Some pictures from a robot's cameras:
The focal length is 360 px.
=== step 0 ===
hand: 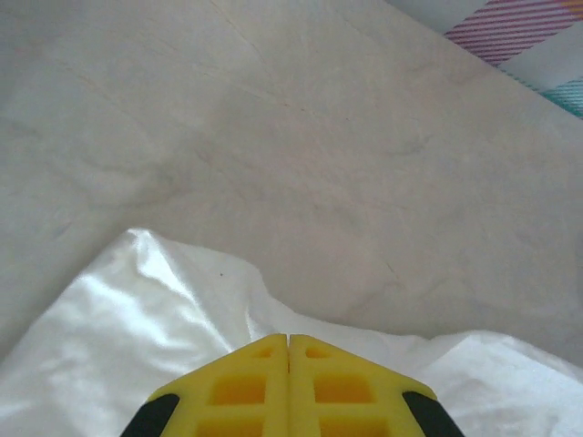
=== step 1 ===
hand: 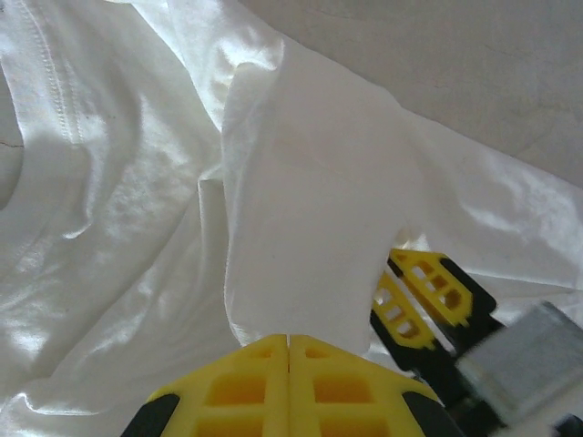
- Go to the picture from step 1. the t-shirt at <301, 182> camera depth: 238 millimetres.
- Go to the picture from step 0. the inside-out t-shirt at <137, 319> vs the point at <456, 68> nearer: The inside-out t-shirt at <137, 319>.
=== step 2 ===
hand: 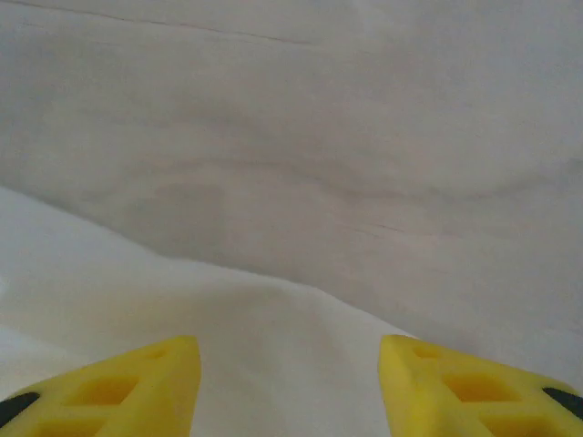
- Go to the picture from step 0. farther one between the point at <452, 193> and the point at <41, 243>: The point at <452, 193>.
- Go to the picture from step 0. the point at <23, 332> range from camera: 213 millimetres.
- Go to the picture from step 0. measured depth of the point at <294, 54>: 302 millimetres.
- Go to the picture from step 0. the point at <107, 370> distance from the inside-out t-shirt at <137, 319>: 36 millimetres.
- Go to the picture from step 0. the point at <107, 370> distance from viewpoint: 229 millimetres.
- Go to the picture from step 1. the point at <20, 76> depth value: 180 millimetres.
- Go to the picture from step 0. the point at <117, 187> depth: 240 millimetres.
